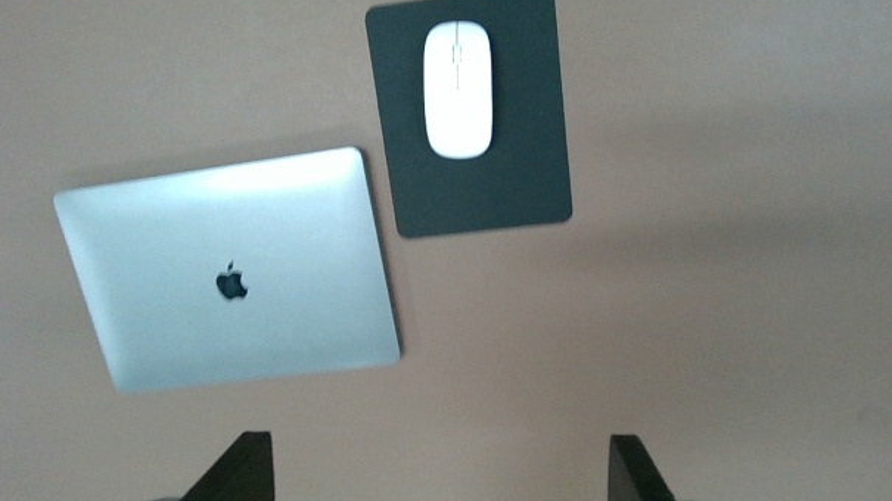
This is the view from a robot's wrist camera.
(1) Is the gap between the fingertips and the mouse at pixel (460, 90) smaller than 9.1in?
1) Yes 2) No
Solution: 2
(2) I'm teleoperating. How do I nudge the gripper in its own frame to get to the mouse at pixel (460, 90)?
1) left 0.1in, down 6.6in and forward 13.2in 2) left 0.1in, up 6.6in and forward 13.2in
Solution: 2
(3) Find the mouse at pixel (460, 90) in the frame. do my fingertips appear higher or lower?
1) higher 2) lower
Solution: 2
